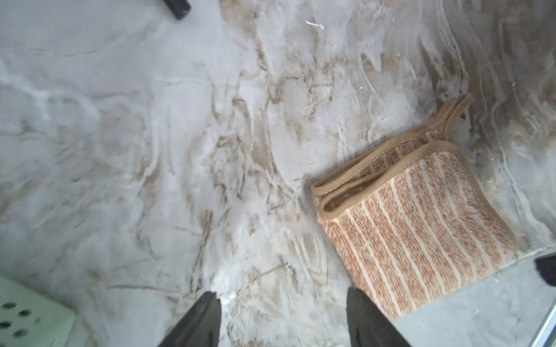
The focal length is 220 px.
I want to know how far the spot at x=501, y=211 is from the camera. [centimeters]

19.1 cm

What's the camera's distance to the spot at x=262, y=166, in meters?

0.196 m

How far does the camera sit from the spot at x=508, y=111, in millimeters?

185 mm

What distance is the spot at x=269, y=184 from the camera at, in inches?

7.8 in

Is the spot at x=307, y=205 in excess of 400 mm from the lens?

No

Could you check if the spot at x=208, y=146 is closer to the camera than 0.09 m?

No

